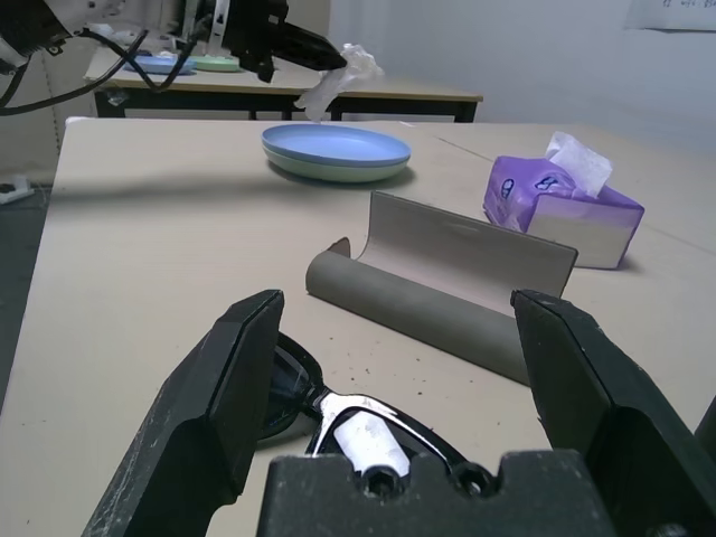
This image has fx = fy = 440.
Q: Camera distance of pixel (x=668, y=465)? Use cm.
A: Somewhere near 6.8 cm.
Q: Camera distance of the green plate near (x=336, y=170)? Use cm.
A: The green plate near (x=336, y=170) sits about 48.3 cm away.
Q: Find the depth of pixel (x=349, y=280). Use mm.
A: Estimated at 280 mm.
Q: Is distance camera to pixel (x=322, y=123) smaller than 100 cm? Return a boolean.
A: true
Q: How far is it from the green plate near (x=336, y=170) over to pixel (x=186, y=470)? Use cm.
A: It's about 42.9 cm.
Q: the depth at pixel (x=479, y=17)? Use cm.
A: Pixel (x=479, y=17) sits about 204.0 cm away.
